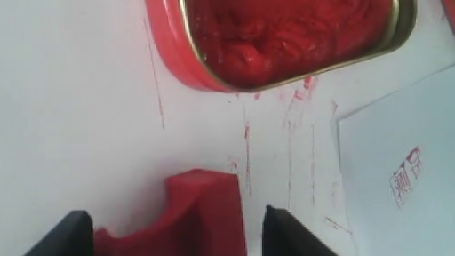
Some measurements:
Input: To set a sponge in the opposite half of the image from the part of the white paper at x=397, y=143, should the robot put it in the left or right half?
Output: Left
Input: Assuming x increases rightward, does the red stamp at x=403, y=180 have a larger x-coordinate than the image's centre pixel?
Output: Yes
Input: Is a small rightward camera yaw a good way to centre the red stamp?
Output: Yes
